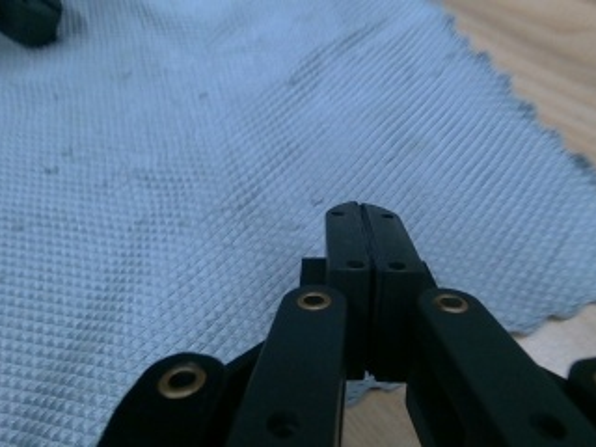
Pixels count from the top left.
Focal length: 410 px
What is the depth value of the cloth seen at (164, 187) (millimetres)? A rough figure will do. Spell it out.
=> one hundred forty-six millimetres
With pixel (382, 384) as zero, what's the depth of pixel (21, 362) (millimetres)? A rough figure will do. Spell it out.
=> twenty-five millimetres
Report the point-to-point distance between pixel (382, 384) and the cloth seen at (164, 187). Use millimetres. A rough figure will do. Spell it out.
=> ninety-nine millimetres
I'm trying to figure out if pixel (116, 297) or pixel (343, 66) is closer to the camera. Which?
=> pixel (116, 297)
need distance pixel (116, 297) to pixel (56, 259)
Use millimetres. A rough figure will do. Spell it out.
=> twenty-seven millimetres
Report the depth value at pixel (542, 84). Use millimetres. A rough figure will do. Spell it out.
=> one hundred fifty millimetres
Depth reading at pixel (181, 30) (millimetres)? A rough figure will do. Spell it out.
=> one hundred ninety-two millimetres
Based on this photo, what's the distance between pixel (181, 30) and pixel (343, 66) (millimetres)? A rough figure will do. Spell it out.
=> eighty-one millimetres
